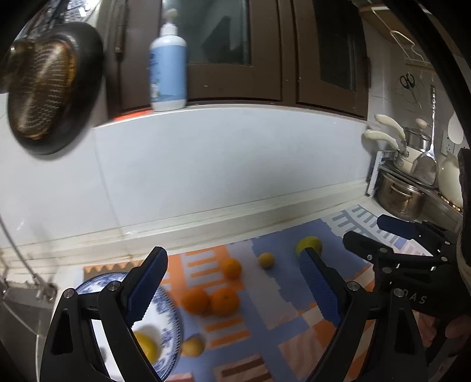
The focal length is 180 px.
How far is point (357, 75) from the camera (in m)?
0.377
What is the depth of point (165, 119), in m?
0.237
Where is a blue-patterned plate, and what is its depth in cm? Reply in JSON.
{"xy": [174, 329], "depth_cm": 17.8}
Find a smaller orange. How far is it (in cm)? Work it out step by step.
Position in the image: (232, 268)
Opposite edges: (222, 272), (241, 265)
Apparent size = √((241 - 222)² + (272 - 265)²) = 20 px
Physical size ≈ 3.1 cm
Distance = focal length × physical size / apparent size = 180 × 3.1 / 20 = 27.9 cm
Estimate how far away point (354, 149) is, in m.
0.412
